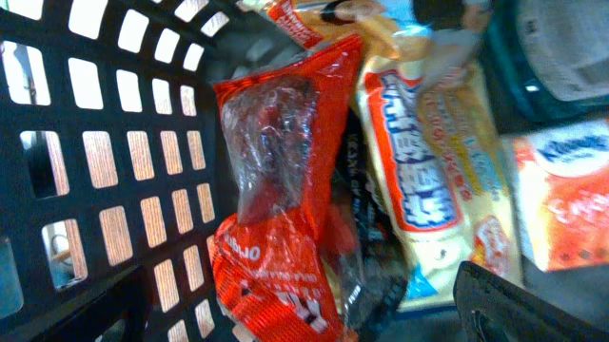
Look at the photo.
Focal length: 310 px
Q: To increase the gap between the teal bottle at column 546, row 39 and the red snack packet at column 282, row 104 by moving only the teal bottle at column 546, row 39, do I sweep it left or right in the image?
Options: right | left
A: right
Q: To slide the teal bottle at column 546, row 39 to the nearest side edge of the photo, which way should it move, right or left?
Options: right | left
A: right
Q: If a horizontal line sweeps up the photo from its bottom edge, which would it touch first, the red snack packet at column 282, row 104 or the teal bottle at column 546, row 39?
Options: the teal bottle | the red snack packet
A: the red snack packet
